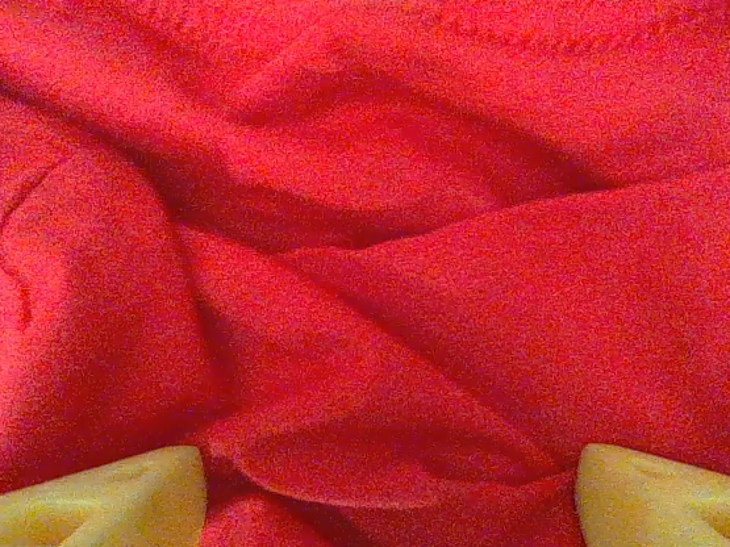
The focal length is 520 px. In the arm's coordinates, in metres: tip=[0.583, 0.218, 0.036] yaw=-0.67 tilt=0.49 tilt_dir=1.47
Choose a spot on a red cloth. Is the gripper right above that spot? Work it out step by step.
Red cloth: pixel (396, 239)
Spot straight below the gripper: (390, 469)
Offset right in the picture ≈ -0.001 m
Offset up in the picture ≈ 0.041 m
Picture right, in the arm's axes = (cos(yaw), sin(yaw)) = (cos(-0.67), sin(-0.67)) = (0.784, -0.621)
Picture up, in the arm's axes = (-sin(yaw), cos(yaw)) = (0.621, 0.784)
Move = offset right * picture right + offset up * picture up = -0.001 * (0.784, -0.621) + 0.041 * (0.621, 0.784) = (0.025, 0.033) m
Target = tip + move = (0.583, 0.218) + (0.025, 0.033) = (0.608, 0.251) m
Distance to move = sqrt(0.025^2 + 0.033^2) = 0.041 m
Lined up (within 0.02 m)? 0.041 >= 0.02, so no
